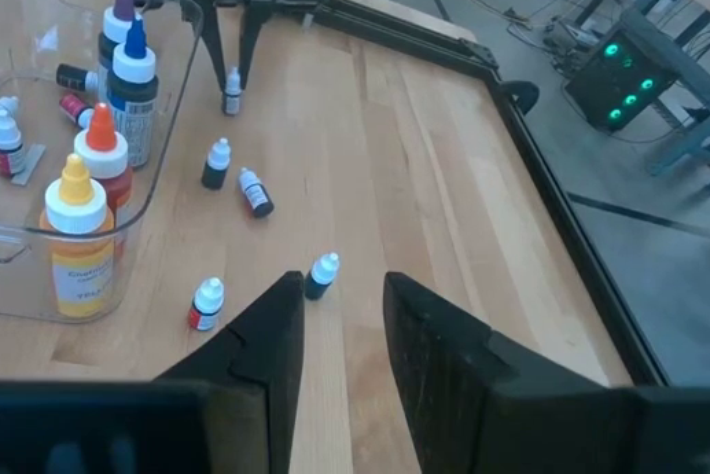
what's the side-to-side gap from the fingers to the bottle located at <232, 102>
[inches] About 3.1 inches to the left.
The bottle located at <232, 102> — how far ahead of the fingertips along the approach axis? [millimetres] 356 millimetres along the approach axis.
